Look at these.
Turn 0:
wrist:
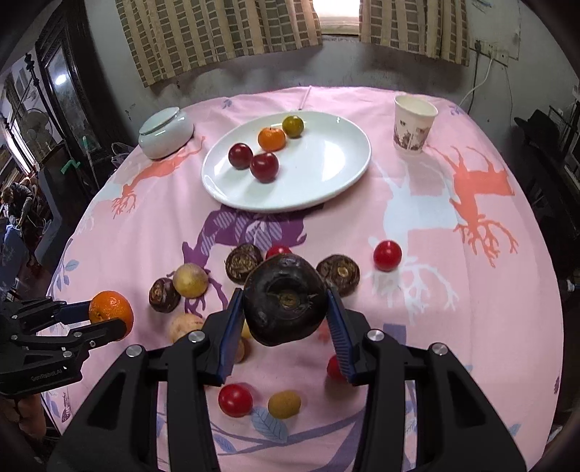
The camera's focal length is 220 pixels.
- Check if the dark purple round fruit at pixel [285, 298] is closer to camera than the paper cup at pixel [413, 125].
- Yes
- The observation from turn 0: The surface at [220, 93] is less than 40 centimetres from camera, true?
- No
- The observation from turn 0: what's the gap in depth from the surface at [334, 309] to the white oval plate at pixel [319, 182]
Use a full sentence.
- Relative to the camera, the white oval plate at pixel [319, 182] is deeper than the surface at [334, 309] by 19.9 centimetres.
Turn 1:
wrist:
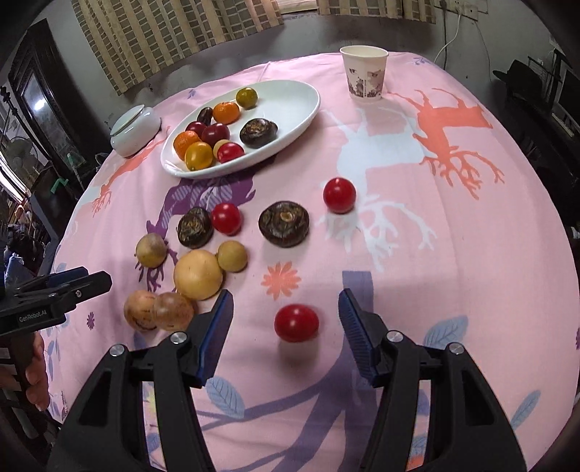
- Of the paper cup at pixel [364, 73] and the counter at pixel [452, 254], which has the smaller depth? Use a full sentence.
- Between the paper cup at pixel [364, 73] and the counter at pixel [452, 254], the lens is nearest to the counter.
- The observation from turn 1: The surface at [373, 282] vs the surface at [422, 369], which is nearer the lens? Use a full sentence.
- Comparing the surface at [373, 282] and the surface at [422, 369], the smaller distance from the camera belongs to the surface at [422, 369].
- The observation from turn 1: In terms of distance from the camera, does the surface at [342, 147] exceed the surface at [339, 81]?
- No
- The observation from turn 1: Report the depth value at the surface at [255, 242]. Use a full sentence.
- The depth of the surface at [255, 242] is 20.9 centimetres.
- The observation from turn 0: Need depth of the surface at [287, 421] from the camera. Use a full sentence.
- Along the camera's viewing axis, the surface at [287, 421] is 14.9 centimetres out.
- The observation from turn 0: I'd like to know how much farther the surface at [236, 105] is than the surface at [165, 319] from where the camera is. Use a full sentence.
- Depth-wise, the surface at [236, 105] exceeds the surface at [165, 319] by 27.6 centimetres.
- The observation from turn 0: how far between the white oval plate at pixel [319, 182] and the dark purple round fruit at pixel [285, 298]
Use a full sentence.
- The white oval plate at pixel [319, 182] and the dark purple round fruit at pixel [285, 298] are 21.9 centimetres apart.
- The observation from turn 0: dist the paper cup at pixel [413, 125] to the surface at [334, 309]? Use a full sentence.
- The paper cup at pixel [413, 125] and the surface at [334, 309] sit about 30.5 centimetres from each other.
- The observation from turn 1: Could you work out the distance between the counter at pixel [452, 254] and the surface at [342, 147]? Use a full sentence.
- The direct distance between the counter at pixel [452, 254] and the surface at [342, 147] works out to 16.9 centimetres.
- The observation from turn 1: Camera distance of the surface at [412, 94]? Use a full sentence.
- The surface at [412, 94] has a depth from the camera of 26.5 centimetres.
